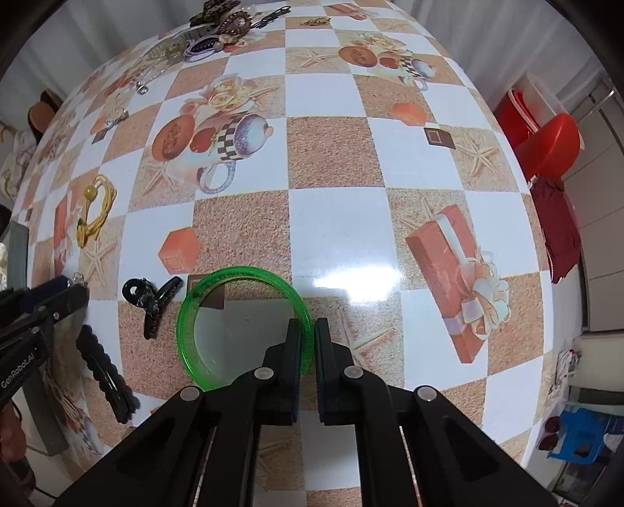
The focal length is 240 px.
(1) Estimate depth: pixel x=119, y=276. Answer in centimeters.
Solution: 13.8 centimeters
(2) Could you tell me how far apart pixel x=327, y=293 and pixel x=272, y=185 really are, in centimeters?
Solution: 7.6 centimeters
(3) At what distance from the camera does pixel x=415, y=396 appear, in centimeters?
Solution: 6.0 centimeters
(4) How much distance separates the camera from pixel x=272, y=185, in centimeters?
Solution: 14.7 centimeters
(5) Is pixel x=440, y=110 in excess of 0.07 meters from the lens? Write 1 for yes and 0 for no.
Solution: 1
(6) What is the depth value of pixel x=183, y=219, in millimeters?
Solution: 144 millimeters
